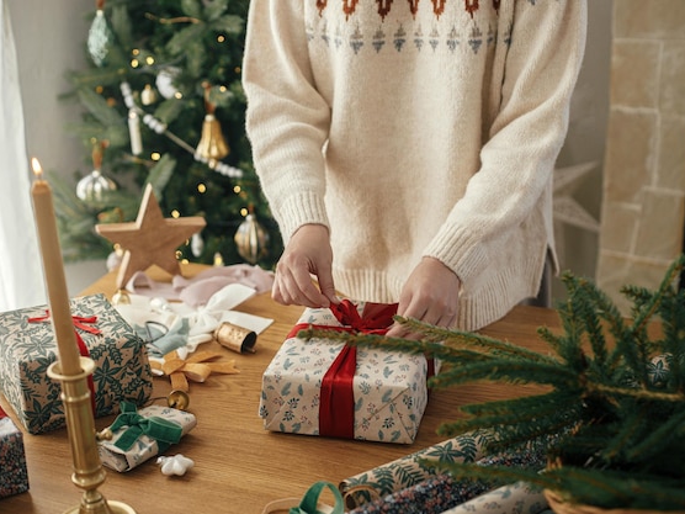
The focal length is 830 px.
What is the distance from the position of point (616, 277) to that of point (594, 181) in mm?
314

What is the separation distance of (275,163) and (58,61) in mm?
1602

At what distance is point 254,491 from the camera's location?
3.18 ft

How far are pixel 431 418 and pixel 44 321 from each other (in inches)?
21.8

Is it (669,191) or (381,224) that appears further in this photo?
(669,191)

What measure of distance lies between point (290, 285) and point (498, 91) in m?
0.48

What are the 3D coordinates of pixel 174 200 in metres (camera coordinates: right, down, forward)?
(-0.55, -0.19, 2.74)

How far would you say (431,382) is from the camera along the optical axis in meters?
0.68

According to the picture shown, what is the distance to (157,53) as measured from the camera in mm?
2634

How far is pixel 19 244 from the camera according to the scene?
2373 millimetres

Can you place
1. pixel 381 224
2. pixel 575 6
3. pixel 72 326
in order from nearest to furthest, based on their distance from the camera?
pixel 72 326 → pixel 575 6 → pixel 381 224

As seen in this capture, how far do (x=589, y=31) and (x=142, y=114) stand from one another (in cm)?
141

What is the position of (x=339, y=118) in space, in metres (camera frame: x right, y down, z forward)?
(-0.01, -0.24, 1.44)

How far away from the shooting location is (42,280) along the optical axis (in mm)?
2467

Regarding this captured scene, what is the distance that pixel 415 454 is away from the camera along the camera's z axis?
3.11 feet

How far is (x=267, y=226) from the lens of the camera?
9.18 ft

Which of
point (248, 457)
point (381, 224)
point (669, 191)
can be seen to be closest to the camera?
point (248, 457)

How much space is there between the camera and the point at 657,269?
259 cm

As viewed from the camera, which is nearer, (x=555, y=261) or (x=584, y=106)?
(x=555, y=261)

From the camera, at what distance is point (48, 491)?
981 millimetres

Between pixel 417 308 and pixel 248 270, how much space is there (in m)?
0.54

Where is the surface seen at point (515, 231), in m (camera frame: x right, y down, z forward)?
(0.30, -0.04, 1.42)

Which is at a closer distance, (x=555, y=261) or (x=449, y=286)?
(x=449, y=286)
